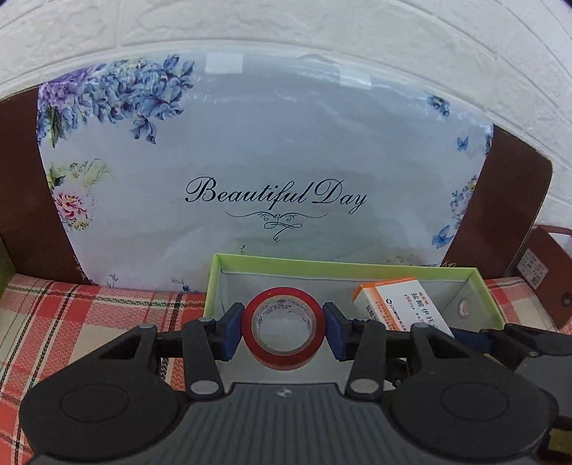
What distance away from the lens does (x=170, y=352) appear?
0.283ft

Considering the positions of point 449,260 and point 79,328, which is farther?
point 449,260

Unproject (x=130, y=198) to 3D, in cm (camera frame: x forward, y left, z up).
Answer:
(22.3, 14.5, 3.3)

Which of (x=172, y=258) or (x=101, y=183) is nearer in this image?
(x=101, y=183)

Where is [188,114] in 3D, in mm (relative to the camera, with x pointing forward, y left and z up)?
(191, 77, 95)

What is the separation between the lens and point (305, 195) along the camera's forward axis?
247 mm

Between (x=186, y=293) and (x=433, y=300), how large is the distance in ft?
0.942

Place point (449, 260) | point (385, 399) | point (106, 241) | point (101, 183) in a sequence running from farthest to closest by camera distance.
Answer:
1. point (449, 260)
2. point (106, 241)
3. point (101, 183)
4. point (385, 399)

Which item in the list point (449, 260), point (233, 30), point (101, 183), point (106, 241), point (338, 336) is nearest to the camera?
point (338, 336)

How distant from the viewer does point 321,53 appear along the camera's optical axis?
0.194 metres

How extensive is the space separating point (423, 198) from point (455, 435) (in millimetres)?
271

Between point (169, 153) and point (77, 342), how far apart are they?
0.224m

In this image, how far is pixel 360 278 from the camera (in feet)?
0.784

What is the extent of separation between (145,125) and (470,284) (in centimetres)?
35.7

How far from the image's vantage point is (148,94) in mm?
175

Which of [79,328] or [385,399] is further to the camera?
[79,328]

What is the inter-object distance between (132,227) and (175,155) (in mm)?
92

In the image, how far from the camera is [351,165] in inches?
9.32

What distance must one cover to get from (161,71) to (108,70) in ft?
0.173

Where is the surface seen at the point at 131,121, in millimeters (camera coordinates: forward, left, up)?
(184, 127, 93)

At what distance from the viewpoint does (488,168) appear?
25.6 centimetres

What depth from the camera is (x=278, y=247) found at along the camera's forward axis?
0.280 meters

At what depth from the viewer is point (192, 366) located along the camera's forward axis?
2.65 inches
